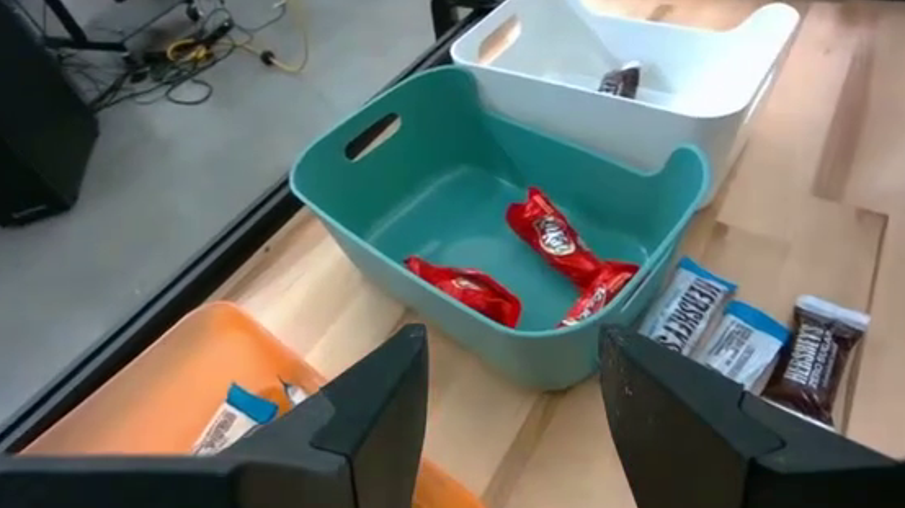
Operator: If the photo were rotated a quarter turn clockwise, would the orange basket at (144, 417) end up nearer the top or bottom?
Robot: Top.
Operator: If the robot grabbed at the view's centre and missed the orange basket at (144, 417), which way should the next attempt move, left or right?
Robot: Left.
